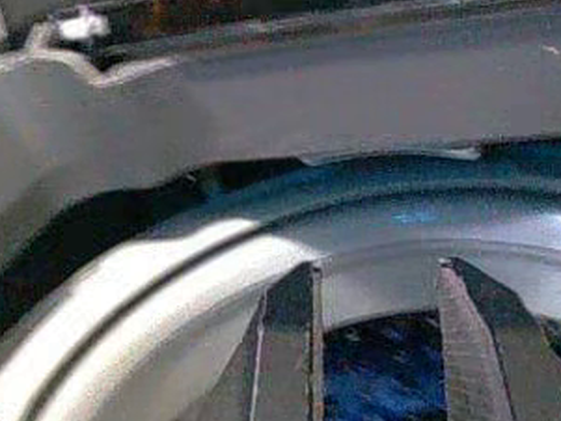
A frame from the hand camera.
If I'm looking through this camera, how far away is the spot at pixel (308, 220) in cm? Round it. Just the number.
42
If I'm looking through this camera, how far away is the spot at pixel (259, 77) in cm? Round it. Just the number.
37
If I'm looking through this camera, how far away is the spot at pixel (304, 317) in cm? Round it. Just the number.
9
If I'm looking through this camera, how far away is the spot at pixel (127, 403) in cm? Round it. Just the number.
42
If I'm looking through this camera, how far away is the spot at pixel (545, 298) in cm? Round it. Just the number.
41
